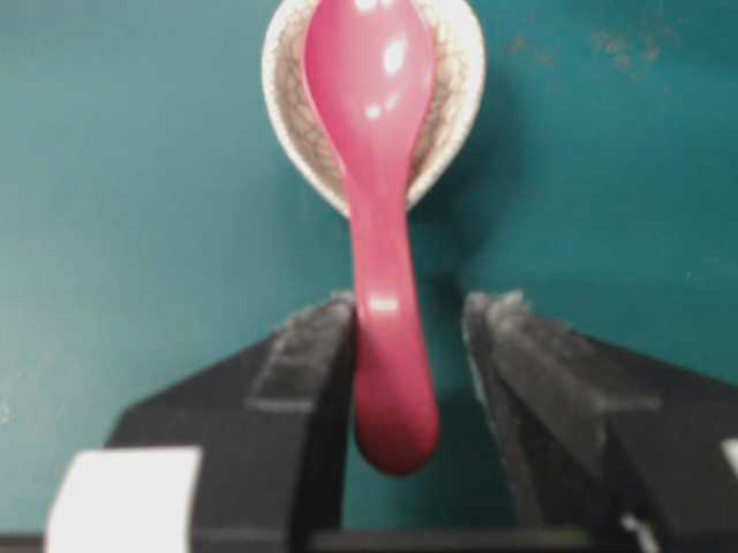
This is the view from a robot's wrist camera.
<question>Can you see whether the point at (28, 54) or the point at (429, 48) is farther from the camera?
a) the point at (429, 48)
b) the point at (28, 54)</question>
<answer>b)</answer>
